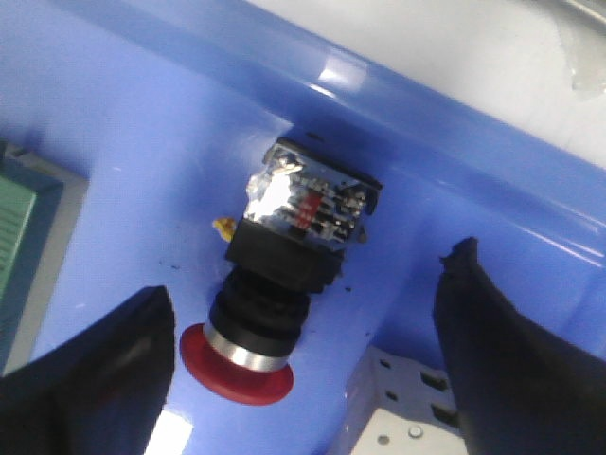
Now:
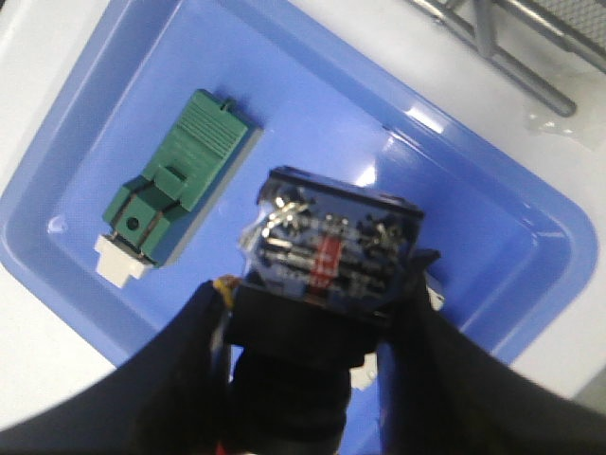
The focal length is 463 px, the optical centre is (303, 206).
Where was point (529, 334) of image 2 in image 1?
out of view
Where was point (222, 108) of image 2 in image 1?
out of view
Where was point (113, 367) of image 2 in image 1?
out of view
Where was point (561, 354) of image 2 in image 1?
out of view
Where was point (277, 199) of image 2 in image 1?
moved
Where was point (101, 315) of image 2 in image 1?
out of view
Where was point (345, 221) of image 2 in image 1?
moved
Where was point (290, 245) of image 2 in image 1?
moved
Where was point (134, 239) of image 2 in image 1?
out of view
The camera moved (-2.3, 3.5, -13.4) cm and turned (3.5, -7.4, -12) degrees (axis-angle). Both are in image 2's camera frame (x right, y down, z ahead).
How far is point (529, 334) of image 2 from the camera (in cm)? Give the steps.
Same point in image 1: out of view, so can't triangulate
Depth ≈ 26.8 cm
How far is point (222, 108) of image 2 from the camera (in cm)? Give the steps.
Same point in image 1: out of view, so can't triangulate
Depth ≈ 29.4 cm
